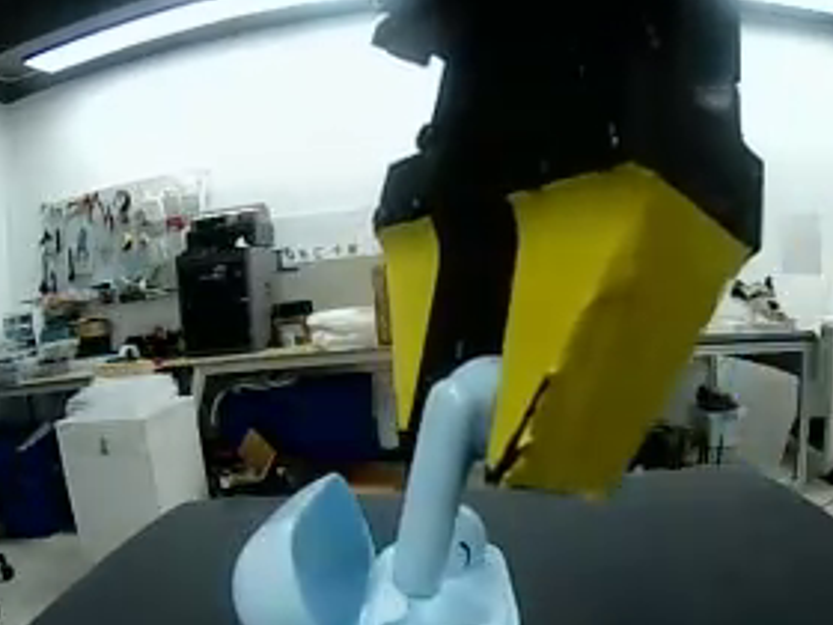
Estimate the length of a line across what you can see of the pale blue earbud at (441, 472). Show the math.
Real size: about 3.4 cm
Edge pixels: (411, 597), (470, 360)
Apparent size = sqrt((470 - 411)^2 + (597 - 360)^2) = 244 px
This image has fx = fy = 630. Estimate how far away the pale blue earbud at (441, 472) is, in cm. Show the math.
Depth = focal length * real size / apparent size = 630 * 3.4 / 244 = 8.8 cm
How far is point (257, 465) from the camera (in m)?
2.471
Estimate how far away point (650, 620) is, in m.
0.392
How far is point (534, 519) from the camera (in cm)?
58.4
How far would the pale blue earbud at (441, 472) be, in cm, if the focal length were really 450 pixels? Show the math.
Depth = focal length * real size / apparent size = 450 * 3.4 / 244 = 6.3 cm
